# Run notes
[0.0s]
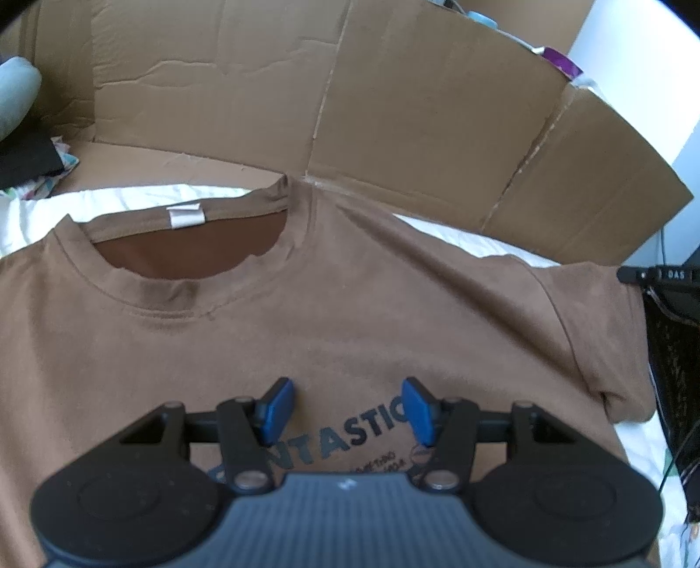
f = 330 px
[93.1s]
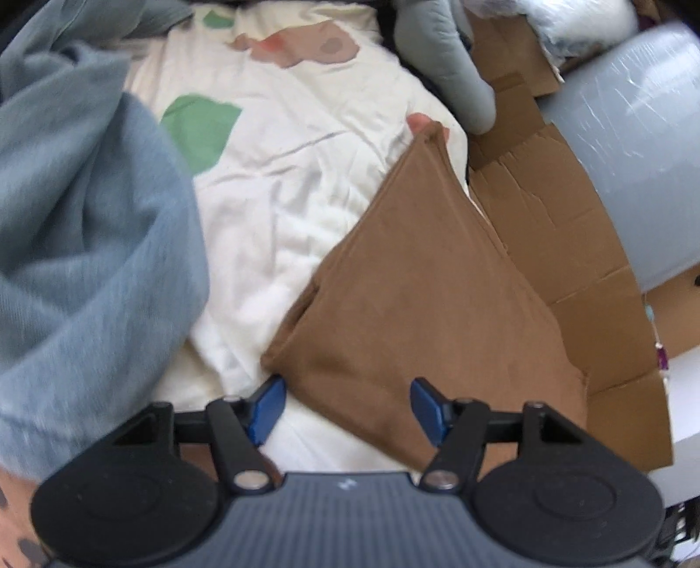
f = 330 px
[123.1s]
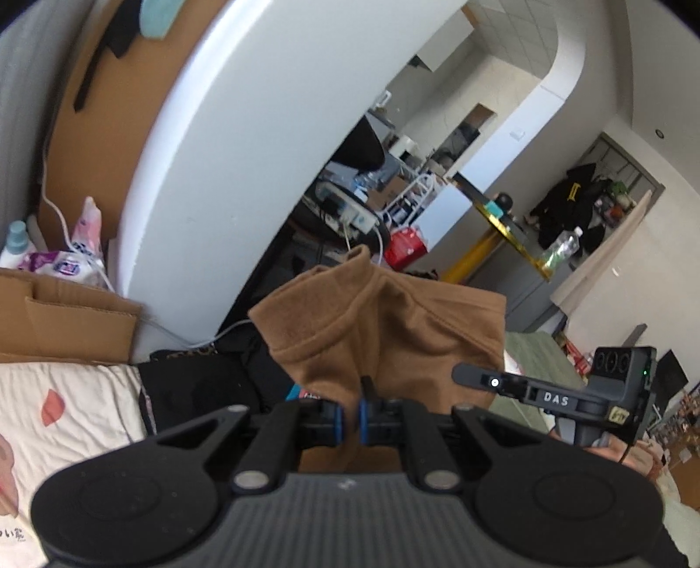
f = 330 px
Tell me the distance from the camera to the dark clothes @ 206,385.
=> about 22.8 in
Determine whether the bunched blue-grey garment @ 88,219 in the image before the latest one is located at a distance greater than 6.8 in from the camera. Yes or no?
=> no
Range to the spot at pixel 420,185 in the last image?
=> about 83.3 in
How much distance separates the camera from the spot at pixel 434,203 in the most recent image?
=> about 81.1 in
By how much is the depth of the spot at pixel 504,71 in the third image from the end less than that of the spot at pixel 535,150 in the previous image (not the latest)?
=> 10.2 in
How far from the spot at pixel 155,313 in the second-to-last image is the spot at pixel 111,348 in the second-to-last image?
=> about 0.8 in
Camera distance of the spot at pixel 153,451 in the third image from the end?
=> about 2.4 in
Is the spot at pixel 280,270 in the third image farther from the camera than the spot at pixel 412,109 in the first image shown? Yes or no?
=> yes
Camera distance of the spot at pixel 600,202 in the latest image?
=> about 71.8 in
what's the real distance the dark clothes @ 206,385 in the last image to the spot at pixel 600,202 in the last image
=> about 106.9 in
